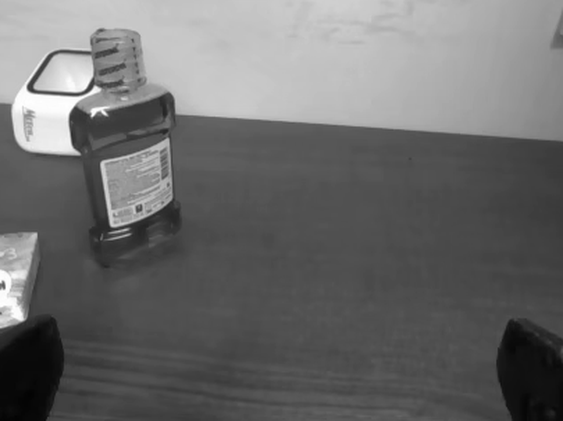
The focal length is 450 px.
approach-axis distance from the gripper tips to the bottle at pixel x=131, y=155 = 223 millimeters
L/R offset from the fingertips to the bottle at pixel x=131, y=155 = 105 millimeters left
